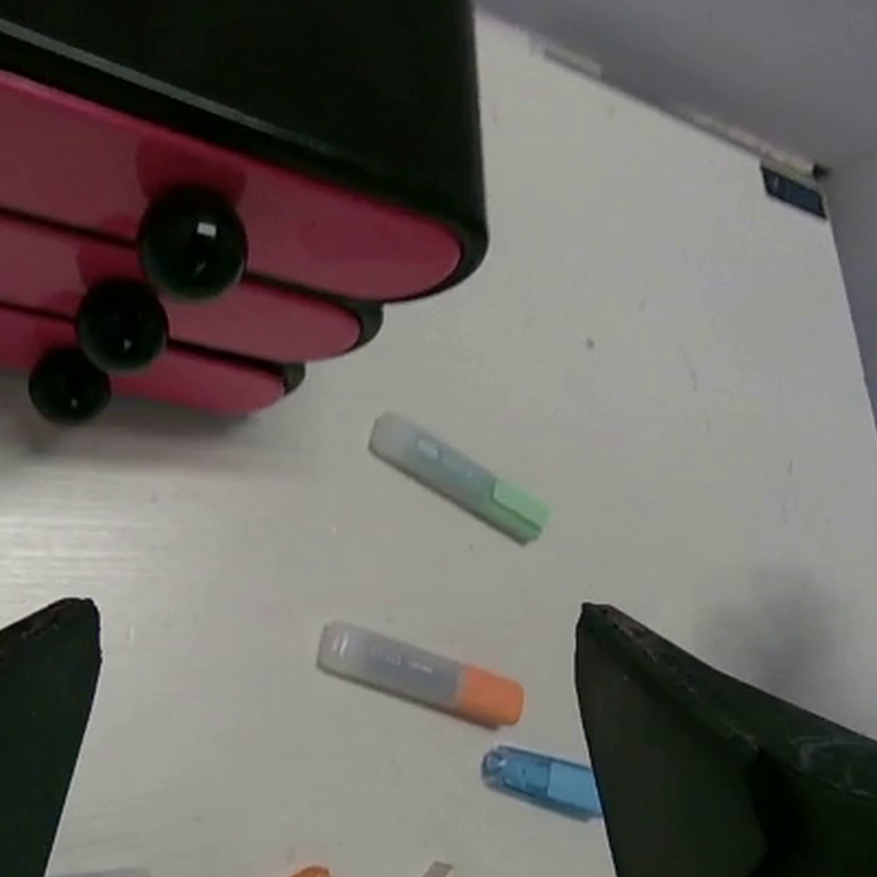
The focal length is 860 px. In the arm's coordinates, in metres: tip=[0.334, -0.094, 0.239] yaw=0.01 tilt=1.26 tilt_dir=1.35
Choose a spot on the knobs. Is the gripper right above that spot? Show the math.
Knobs: at (195, 238)
Spot straight below the gripper: (11, 712)
Gap right in the picture ≈ -0.006 m (as if seen from straight overhead; perspective puts the point's pixel right of the landing spot)
Gap up in the picture ≈ 0.111 m
Picture right, in the arm's axes = (cos(yaw), sin(yaw)) = (cos(0.01), sin(0.01)) = (1.000, 0.010)
Picture up, in the arm's axes = (-sin(yaw), cos(yaw)) = (-0.010, 1.000)
Move = gap right × picture right + gap up × picture up = -0.006 × (1.000, 0.010) + 0.111 × (-0.010, 1.000) = (-0.007, 0.111) m
New position = tip + move = (0.334, -0.094) + (-0.007, 0.111) = (0.327, 0.017) m
Length of the move = √((-0.007)² + 0.111²) = 0.111 m
Lined up (within 0.02 m)? 0.111 ≥ 0.02, so no
